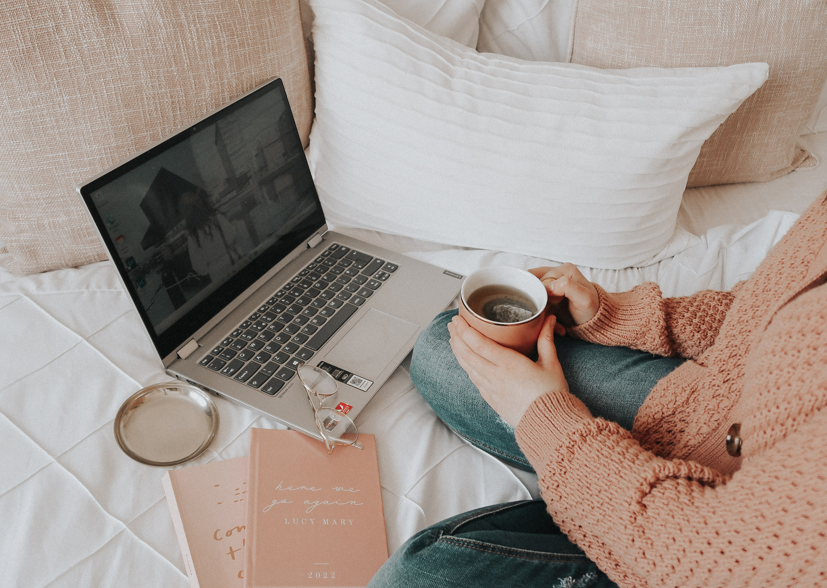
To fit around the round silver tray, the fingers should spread 0.104 metres.
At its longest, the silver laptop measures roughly 0.367 metres.
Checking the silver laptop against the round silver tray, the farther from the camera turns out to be the silver laptop.
